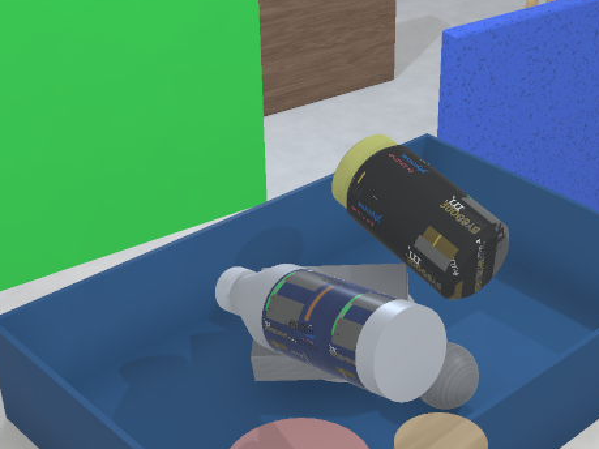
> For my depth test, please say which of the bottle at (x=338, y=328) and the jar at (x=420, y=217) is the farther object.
jar
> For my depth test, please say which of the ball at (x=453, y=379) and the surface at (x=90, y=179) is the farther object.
surface at (x=90, y=179)
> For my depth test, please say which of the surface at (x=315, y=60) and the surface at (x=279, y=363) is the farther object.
surface at (x=315, y=60)
